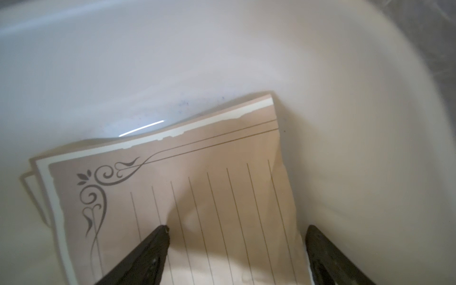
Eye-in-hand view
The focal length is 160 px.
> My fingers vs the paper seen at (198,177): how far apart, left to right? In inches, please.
left: 0.9 inches
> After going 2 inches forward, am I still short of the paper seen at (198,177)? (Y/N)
N
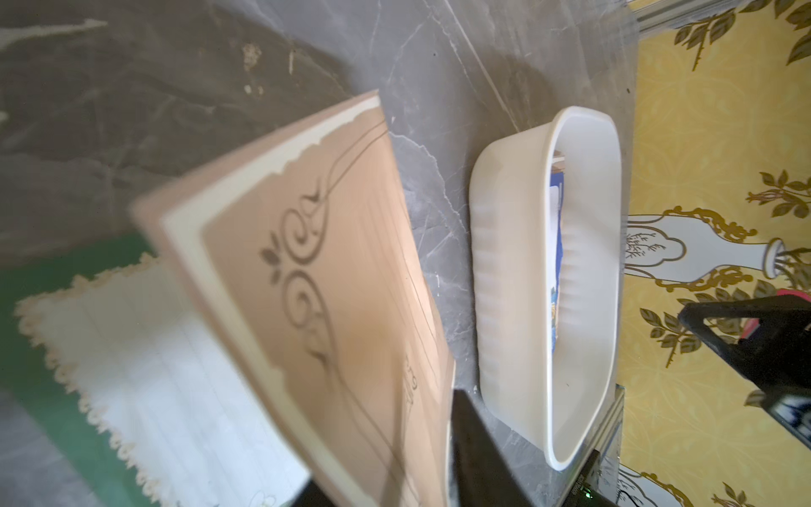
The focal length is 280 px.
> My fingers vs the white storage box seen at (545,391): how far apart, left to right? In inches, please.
right: 3.4 inches
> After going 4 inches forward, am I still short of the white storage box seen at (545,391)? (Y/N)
N
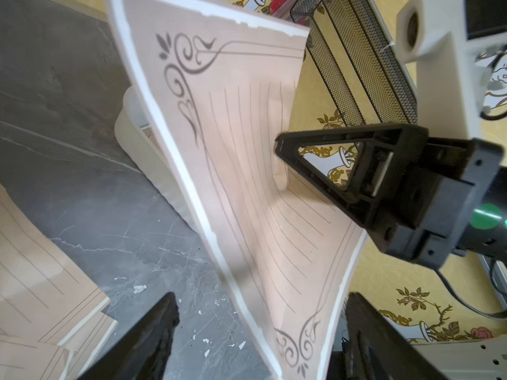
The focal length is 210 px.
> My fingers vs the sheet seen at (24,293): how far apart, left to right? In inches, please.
left: 7.5 inches
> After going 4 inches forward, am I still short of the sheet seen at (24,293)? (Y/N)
N
